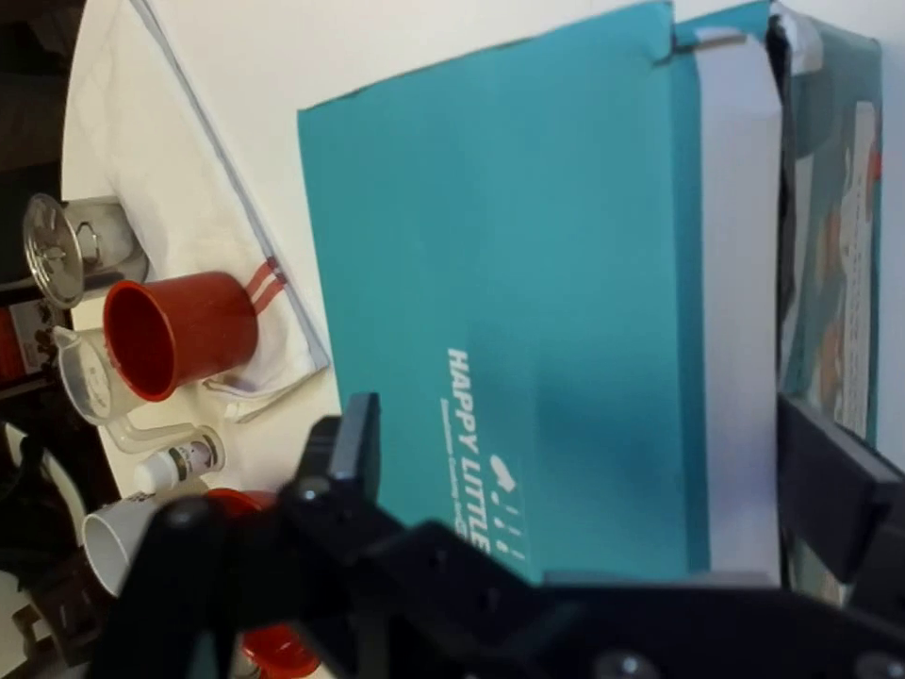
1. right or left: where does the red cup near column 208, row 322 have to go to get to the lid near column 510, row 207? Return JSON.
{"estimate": "right"}
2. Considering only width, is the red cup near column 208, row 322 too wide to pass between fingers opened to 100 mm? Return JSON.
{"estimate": false}
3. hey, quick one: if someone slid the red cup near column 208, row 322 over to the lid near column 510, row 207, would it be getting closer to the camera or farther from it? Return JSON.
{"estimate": "closer"}
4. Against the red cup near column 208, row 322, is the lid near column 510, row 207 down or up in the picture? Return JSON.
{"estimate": "up"}
